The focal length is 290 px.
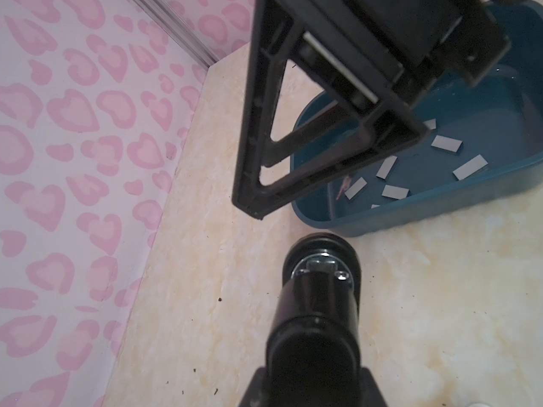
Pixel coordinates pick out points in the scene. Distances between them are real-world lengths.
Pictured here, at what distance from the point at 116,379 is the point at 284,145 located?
0.519 meters

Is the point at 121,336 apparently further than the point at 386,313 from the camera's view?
Yes

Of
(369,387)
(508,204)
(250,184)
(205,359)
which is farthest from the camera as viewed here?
(205,359)

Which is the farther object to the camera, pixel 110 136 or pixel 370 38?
pixel 110 136

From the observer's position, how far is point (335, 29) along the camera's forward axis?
0.262 feet

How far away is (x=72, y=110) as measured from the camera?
57.8cm

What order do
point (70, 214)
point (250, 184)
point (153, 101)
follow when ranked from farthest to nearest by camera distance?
1. point (153, 101)
2. point (70, 214)
3. point (250, 184)

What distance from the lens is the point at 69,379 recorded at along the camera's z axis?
1.663ft

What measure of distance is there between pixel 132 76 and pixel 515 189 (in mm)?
706

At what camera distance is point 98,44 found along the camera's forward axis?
2.057ft

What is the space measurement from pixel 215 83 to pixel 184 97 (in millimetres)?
99

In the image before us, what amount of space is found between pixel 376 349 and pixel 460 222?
134 millimetres

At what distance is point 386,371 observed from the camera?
232 mm

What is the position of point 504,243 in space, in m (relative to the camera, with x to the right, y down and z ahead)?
(0.194, 0.031, 0.211)

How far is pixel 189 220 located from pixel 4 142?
0.935ft

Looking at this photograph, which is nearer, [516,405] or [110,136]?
[516,405]

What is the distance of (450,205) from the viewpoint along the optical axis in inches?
8.99

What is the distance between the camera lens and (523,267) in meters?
0.197

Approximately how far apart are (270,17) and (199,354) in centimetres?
40.6

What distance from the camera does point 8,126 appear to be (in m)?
0.513

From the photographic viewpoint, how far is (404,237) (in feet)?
0.881

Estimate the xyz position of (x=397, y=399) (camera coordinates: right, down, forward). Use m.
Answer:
(0.106, 0.154, 0.219)

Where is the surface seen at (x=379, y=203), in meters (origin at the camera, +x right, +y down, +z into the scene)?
(0.118, 0.001, 0.298)
